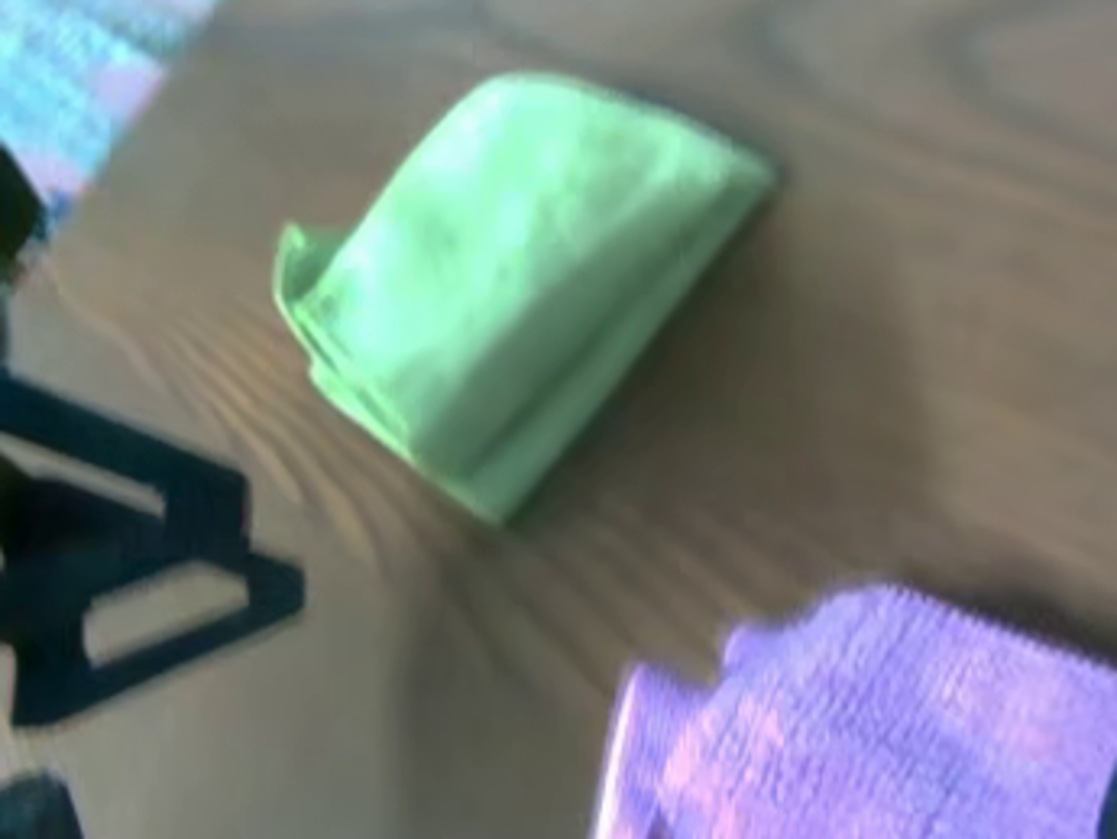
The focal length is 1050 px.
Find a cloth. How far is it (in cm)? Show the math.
Pixel: (471, 312)
Opposite edges: (362, 421), (618, 95)
Size in the image = sqrt((618 - 362)^2 + (421 - 95)^2) = 415 px
True size: about 14.7 cm
Depth = focal length * true size / size in the image = 1050 * 14.7 / 415 = 37.2 cm
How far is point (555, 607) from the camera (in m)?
0.324
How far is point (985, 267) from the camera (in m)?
0.290
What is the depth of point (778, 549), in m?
0.288
